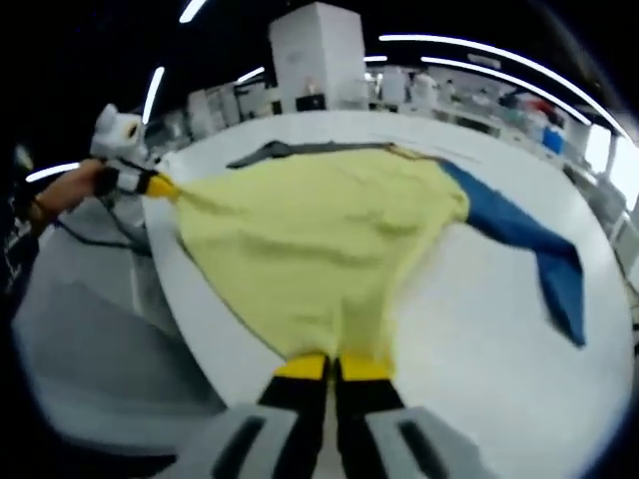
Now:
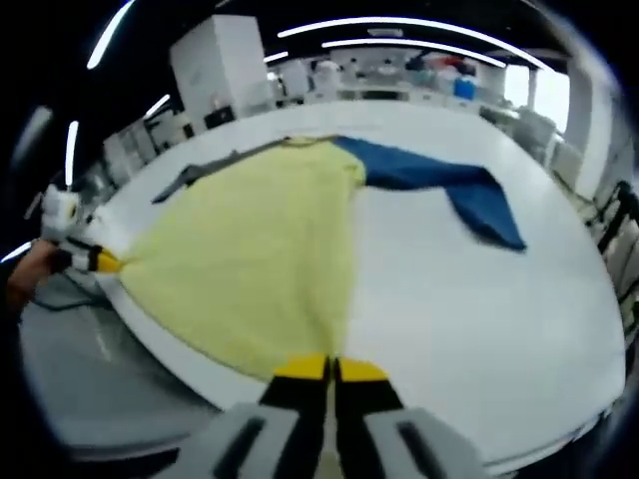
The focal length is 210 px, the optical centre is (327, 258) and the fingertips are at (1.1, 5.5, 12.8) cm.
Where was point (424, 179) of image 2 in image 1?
[520, 236]
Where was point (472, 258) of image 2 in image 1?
[534, 334]
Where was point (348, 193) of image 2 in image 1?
[444, 221]
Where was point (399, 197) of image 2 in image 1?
[490, 244]
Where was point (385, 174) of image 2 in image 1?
[486, 217]
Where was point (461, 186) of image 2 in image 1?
[550, 256]
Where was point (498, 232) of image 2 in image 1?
[569, 319]
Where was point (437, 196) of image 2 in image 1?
[526, 258]
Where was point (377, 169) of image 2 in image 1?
[480, 209]
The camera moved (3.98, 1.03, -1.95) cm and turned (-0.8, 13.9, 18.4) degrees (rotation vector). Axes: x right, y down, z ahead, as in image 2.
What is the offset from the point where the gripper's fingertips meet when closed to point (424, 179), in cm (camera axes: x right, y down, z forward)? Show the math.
Same point in image 1: (520, 236)
Lens distortion: too large to triangulate
Estimated depth ≈ 23.3 cm
Right of the camera ≈ 12.3 cm
Down from the camera ≈ -10.1 cm
Offset = (right, down, depth) - fingertips = (12.3, -10.1, 23.3) - (1.1, 5.5, 12.8) = (11.2, -15.6, 10.5) cm
Between the fingers? no
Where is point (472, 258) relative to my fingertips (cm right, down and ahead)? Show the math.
Same point in image 1: (534, 334)
Lens distortion: too large to triangulate
Estimated depth ≈ 15.4 cm
Right of the camera ≈ 12.8 cm
Down from the camera ≈ 0.0 cm
Offset = (right, down, depth) - fingertips = (12.8, 0.0, 15.4) - (1.1, 5.5, 12.8) = (11.7, -5.5, 2.6) cm
Between the fingers? no
